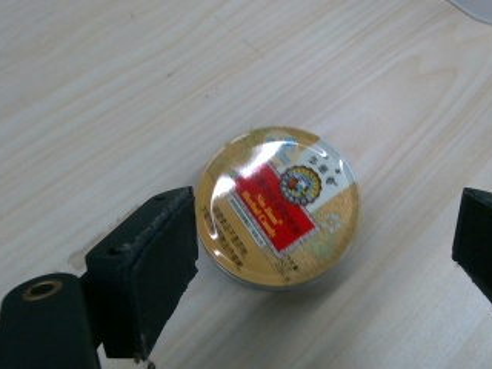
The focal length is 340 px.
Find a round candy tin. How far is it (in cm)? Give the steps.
Position in the image: (277, 199)
Edge pixels: (277, 128), (277, 288)
Apparent size = 288 - 128 = 160 px
Physical size ≈ 6.8 cm
Distance from the camera = focal length · physical size / apparent size = 340 · 6.8 / 160 = 14.4 cm
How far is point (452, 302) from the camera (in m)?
0.150
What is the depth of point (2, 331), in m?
0.051
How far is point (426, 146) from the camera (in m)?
0.177
